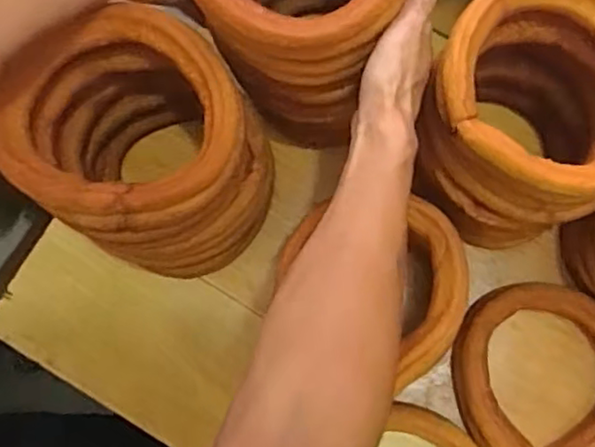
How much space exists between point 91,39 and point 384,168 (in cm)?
27.7

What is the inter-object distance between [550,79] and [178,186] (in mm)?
425

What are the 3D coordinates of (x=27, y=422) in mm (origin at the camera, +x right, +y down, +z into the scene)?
(-371, 272, 933)

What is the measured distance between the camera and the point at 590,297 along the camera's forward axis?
0.678 m

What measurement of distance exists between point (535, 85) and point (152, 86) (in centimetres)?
41.8

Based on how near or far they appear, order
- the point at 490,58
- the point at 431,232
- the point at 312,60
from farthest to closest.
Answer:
1. the point at 490,58
2. the point at 431,232
3. the point at 312,60

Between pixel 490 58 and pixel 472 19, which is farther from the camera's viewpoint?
pixel 490 58

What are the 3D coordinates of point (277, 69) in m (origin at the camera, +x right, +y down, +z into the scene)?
(-0.016, -0.126, 0.516)

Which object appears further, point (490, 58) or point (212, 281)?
point (212, 281)

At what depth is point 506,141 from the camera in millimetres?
492

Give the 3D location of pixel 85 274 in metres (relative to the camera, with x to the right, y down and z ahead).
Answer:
(-0.240, 0.056, 0.753)

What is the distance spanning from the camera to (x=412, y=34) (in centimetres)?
47.8

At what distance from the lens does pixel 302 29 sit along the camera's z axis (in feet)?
1.524

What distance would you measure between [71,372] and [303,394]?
0.486 meters

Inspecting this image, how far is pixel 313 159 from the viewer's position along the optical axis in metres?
0.762

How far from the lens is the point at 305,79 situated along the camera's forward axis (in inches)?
20.63

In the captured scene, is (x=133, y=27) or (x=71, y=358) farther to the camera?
(x=71, y=358)

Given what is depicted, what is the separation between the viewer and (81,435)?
2.998ft

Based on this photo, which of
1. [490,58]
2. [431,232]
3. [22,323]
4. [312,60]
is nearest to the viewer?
[312,60]

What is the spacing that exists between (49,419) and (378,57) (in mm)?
736

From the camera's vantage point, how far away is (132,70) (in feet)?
1.961

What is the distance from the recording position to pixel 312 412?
34.0cm

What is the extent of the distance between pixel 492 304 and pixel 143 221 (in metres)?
0.383
